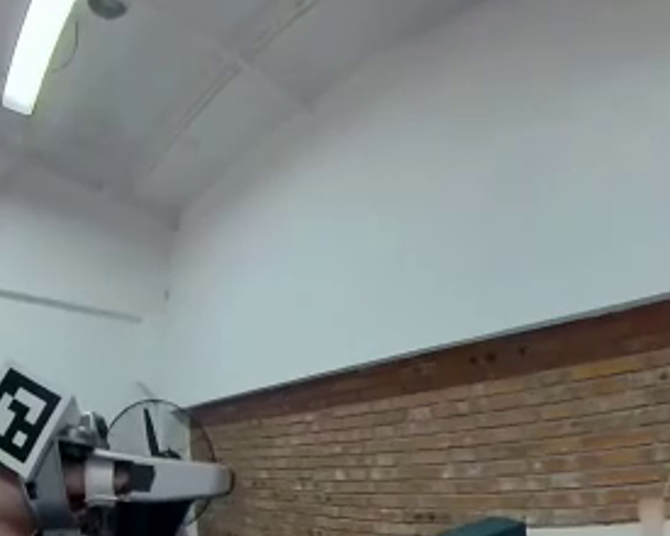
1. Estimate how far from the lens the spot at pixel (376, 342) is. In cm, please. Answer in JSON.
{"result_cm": 142.3}
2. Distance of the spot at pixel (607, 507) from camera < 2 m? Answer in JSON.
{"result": true}
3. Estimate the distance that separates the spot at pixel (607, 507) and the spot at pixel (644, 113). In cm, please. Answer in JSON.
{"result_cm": 131.1}
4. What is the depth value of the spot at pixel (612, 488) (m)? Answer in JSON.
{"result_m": 0.763}
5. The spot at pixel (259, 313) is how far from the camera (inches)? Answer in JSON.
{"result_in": 80.9}
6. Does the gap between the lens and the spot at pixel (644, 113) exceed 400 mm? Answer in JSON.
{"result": true}
